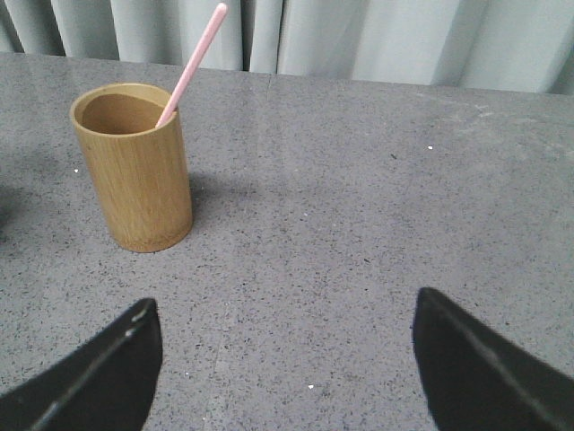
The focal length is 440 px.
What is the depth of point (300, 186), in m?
0.490
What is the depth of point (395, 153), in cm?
54.4
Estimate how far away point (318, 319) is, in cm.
36.6
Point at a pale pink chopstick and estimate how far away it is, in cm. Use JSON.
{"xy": [188, 72], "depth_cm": 32.4}
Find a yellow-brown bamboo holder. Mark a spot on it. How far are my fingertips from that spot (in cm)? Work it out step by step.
Where the fingertips would meet: pixel (295, 326), depth ≈ 11.7 cm
Yellow-brown bamboo holder: pixel (136, 163), depth ≈ 33.3 cm
Forward = object depth - fingertip depth = 33.3 - 11.7 = 21.6 cm
Right of the fingertips ≈ -11.4 cm
Down from the fingertips ≈ -6.3 cm
Straight-line distance = √(forward² + right² + down²) = √(21.6² + (-11.4)² + (-6.3)²) = 25.2 cm
